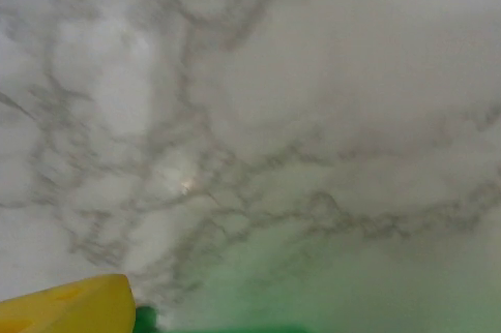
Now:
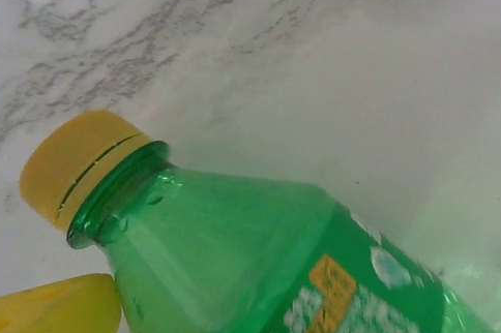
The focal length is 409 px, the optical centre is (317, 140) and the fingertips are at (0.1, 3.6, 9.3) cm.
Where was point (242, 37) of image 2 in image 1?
[260, 271]
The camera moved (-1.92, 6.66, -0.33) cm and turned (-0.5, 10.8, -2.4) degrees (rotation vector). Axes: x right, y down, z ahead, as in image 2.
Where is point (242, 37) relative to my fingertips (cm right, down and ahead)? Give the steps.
Same point in image 1: (260, 271)
Lens distortion: small
With the camera's turn undone = (260, 271) rotated by (0.5, -10.8, 2.4) degrees = (173, 269)
Shift in y = 269 - 37 = 232 px
Pixels from centre = 269 - 140 = 129 px
Depth = (focal length · move down - pixels from centre · move ahead) / shift = (409 · 6.66 - 129 · (-0.33)) / 232 = (2723.94 - (-42.57)) / 232 = 2766.51 / 232 = 11.9 cm
Right of the camera = (x - centre x) · depth / focal length = (242 - 317) · 11.9 / 409 = -2.2 cm
Down from the camera = (y - centre y) · depth / focal length = (37 - 140) · 11.9 / 409 = -3.0 cm
Offset = (right, down, depth) - fingertips = (-2.2, -3.0, 11.9) - (0.1, 3.6, 9.3) = (-2.3, -6.6, 2.6) cm
Would the fingertips close on that exact spot? no
